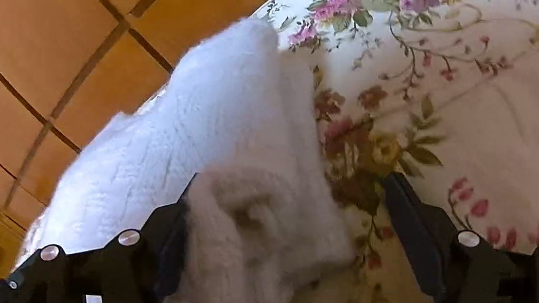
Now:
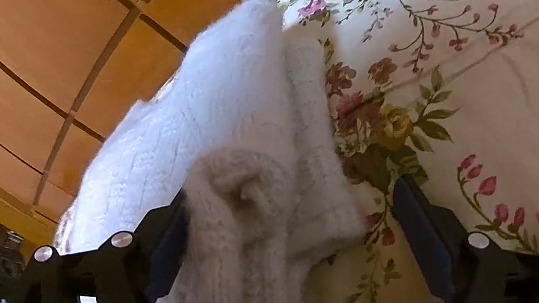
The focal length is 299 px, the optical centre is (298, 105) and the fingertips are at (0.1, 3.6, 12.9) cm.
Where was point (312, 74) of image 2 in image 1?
[303, 98]
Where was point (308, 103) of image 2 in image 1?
[299, 127]
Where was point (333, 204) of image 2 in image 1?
[323, 228]
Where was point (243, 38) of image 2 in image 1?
[243, 57]
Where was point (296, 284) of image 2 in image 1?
out of view
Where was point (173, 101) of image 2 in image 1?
[162, 116]
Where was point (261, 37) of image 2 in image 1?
[261, 57]
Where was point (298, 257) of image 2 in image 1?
[285, 280]
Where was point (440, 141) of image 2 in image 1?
[430, 166]
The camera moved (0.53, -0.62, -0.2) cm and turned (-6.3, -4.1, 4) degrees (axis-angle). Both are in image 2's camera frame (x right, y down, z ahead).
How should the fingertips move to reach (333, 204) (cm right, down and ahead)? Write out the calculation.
In image 1: (323, 228)
Lens distortion: too large to triangulate
Depth ≈ 12.3 cm
Right of the camera ≈ 1.5 cm
Down from the camera ≈ 4.3 cm
Offset = (right, down, depth) − fingertips = (1.5, 4.3, 12.3) − (0.1, 3.6, 12.9) = (1.4, 0.7, -0.6) cm
If I closed now, would that point be between the fingertips? yes
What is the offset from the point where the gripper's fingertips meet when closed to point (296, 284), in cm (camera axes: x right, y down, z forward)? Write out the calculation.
In image 1: out of view, so can't triangulate
Depth ≈ 10.9 cm
Right of the camera ≈ -0.1 cm
Down from the camera ≈ 7.5 cm
Offset = (right, down, depth) − fingertips = (-0.1, 7.5, 10.9) − (0.1, 3.6, 12.9) = (-0.2, 3.9, -2.0) cm
If I closed now, would that point be between the fingertips? no
